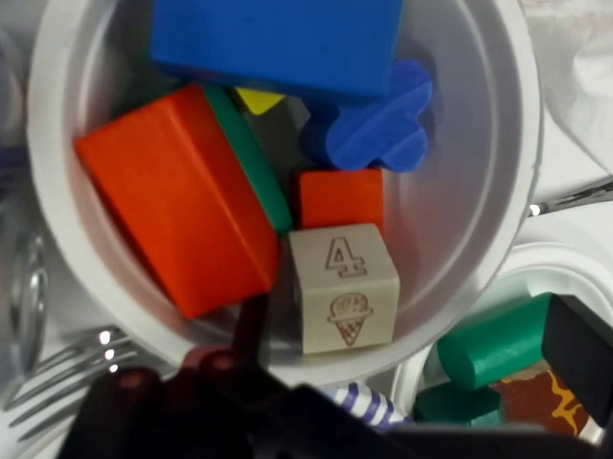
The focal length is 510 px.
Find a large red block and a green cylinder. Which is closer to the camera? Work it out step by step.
Large red block: pixel (182, 209), depth ≈ 13.9 cm
Green cylinder: pixel (496, 340), depth ≈ 23.4 cm
Depths: 13.9 < 23.4
Closer: large red block
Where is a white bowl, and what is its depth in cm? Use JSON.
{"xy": [526, 139], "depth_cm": 17.3}
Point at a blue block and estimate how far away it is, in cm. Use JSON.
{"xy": [276, 42], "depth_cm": 12.4}
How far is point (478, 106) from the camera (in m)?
0.179
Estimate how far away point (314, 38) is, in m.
0.126
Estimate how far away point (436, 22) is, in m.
0.172
